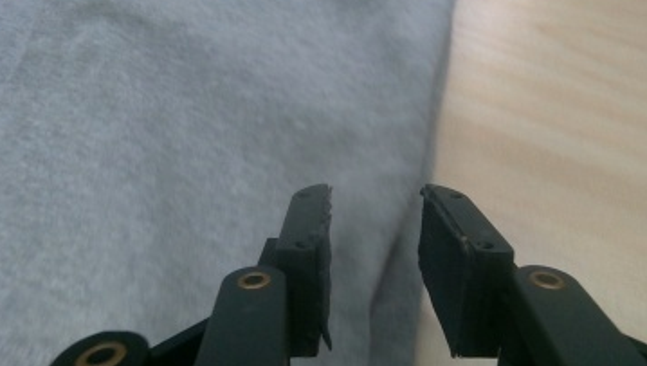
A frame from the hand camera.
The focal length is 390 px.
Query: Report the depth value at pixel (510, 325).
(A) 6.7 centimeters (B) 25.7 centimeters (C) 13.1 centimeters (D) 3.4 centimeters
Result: (A)
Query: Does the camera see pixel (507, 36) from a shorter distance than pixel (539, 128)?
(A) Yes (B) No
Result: (B)
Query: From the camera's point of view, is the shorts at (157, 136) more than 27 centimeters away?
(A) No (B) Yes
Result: (A)
